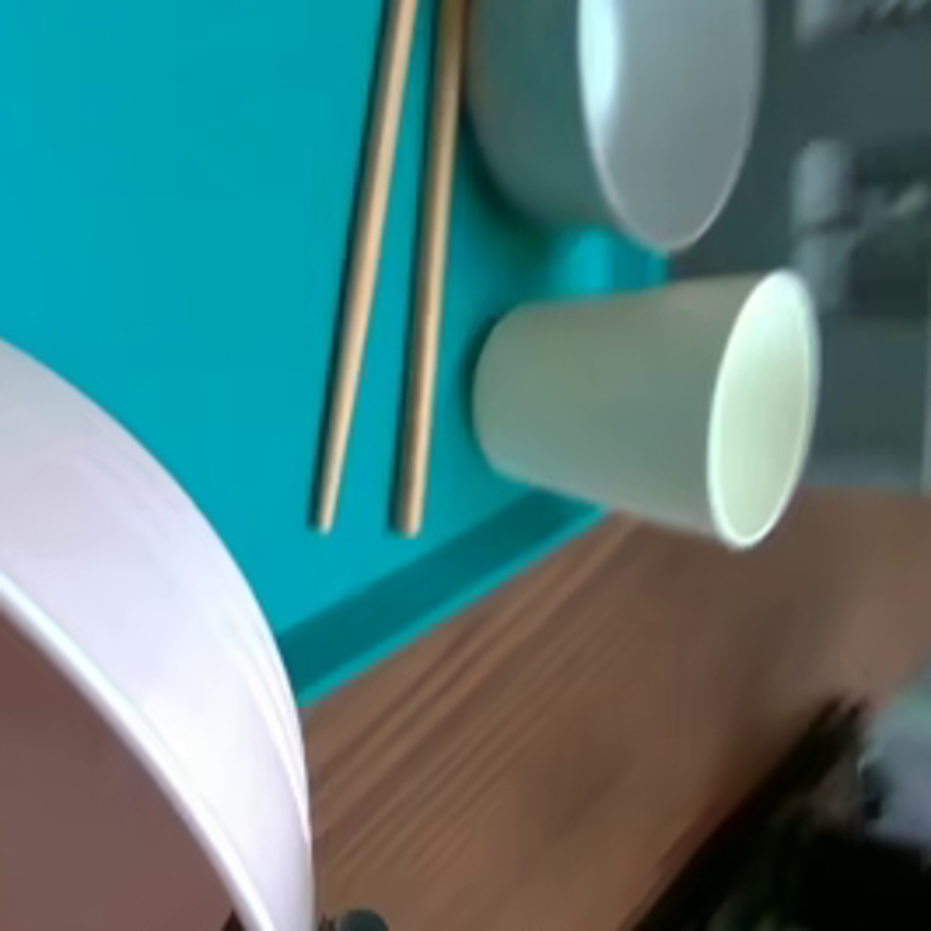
> The cup at (x=642, y=390) — real length, in millimetres?
100 millimetres
> Can the hand, opened 120 millimetres, get around the cup at (x=642, y=390)?
Yes
> Tell me the distance from the viewpoint to the cup at (x=642, y=390). [millimetres]
312 millimetres
